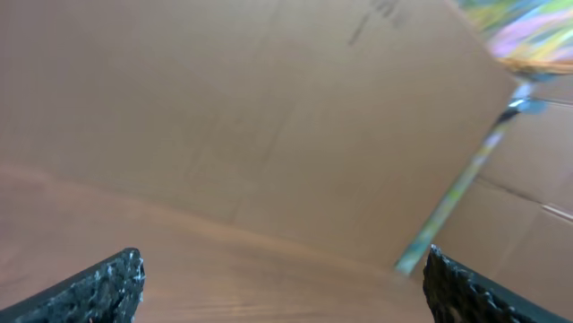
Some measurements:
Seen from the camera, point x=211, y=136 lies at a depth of 61.9 centimetres.
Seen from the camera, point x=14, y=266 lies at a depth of 32.7 centimetres.
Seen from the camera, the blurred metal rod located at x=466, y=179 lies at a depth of 102.6 centimetres.
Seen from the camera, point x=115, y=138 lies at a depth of 54.3 centimetres.
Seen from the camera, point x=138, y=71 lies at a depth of 52.3 centimetres.
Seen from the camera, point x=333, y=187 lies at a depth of 80.7 centimetres.
